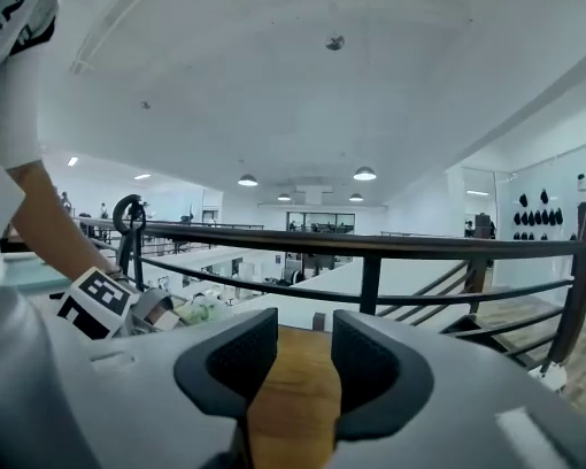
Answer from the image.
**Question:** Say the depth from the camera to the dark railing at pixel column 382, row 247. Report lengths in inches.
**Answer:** Roughly 21.4 in

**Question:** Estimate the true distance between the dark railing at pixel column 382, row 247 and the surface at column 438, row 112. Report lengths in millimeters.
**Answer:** Roughly 3000 mm

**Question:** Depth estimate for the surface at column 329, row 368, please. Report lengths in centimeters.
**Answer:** Roughly 32.7 cm

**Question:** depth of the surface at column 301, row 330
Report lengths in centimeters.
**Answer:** Roughly 48.4 cm

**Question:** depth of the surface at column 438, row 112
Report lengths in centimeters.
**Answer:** Roughly 178.9 cm

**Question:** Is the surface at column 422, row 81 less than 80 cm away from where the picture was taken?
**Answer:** No

